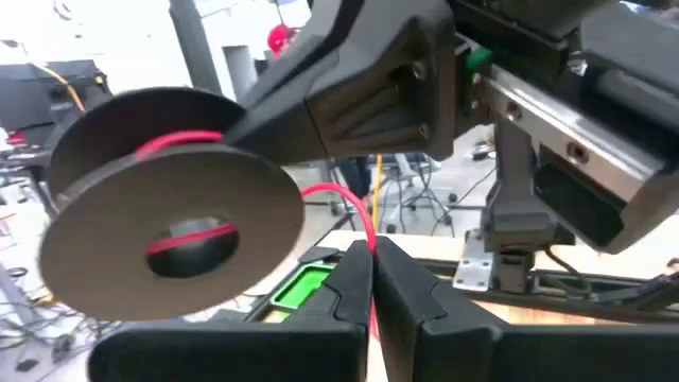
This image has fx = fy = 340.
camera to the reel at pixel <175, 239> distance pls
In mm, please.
I'd estimate 96mm.
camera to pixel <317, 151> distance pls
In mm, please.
I'd estimate 111mm.
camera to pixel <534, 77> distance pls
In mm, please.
I'd estimate 90mm.
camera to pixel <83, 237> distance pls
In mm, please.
I'd estimate 82mm.
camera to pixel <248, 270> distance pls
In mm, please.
I'd estimate 114mm.
